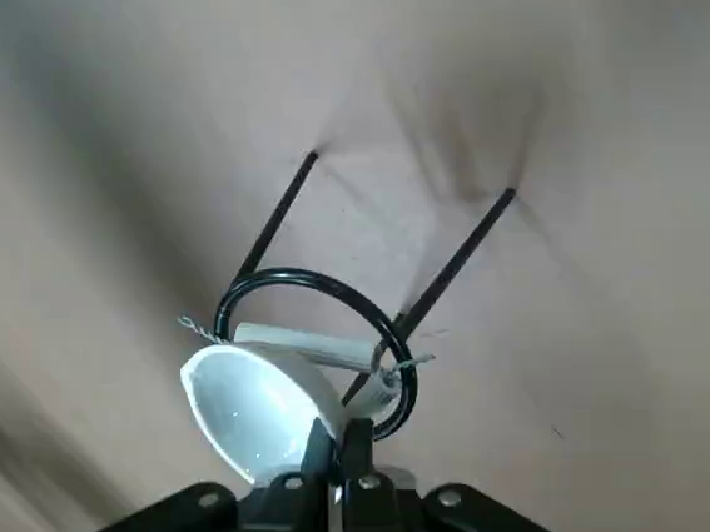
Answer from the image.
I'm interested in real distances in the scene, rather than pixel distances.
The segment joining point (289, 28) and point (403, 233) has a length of 4.9 inches.
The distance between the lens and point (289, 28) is 9.8 inches.
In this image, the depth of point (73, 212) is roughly 14.9 inches.
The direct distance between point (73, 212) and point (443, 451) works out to 13.3 inches.
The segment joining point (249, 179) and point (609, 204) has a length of 8.1 inches.
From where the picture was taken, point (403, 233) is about 11.2 inches away.
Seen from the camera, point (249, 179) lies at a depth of 12.0 inches.
